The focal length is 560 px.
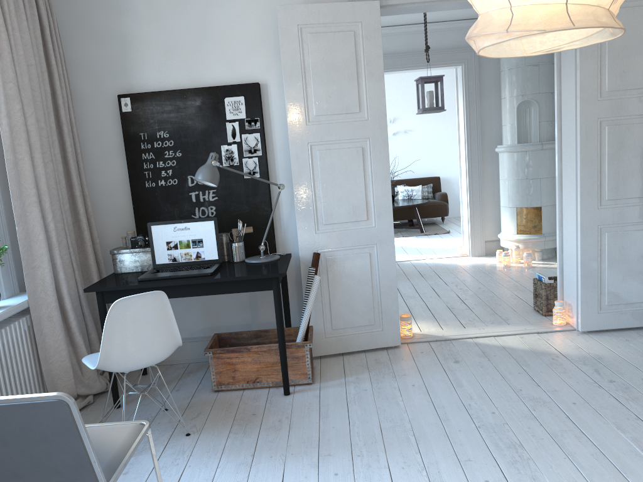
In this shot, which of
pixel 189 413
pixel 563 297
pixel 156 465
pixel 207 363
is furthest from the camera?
pixel 563 297

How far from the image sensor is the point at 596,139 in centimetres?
371

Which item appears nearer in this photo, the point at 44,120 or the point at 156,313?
the point at 156,313

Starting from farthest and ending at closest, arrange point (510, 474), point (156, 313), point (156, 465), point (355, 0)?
point (355, 0), point (156, 313), point (510, 474), point (156, 465)

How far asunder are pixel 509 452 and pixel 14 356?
100 inches

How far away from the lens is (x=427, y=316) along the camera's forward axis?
466cm

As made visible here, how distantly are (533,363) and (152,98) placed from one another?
119 inches

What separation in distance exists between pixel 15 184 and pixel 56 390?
1.21 meters

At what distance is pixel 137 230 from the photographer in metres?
3.85

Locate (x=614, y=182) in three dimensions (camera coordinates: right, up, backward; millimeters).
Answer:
(1978, 465, -3759)

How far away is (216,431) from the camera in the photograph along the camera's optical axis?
9.72 feet

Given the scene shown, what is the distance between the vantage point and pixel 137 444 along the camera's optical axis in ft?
6.45

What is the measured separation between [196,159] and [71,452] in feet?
8.05

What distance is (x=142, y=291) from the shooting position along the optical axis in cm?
324

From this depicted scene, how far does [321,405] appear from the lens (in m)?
3.16

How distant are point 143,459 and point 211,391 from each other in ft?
2.59

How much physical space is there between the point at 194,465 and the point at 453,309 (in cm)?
284

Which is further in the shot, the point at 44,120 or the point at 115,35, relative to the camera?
the point at 115,35

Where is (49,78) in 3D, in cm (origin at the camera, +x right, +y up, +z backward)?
(-169, 108, -347)

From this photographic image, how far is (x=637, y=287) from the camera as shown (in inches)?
153

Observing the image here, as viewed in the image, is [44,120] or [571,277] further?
[571,277]

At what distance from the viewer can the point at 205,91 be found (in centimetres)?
370

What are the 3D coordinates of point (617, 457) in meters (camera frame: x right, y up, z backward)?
(1.29, -0.90, -2.42)
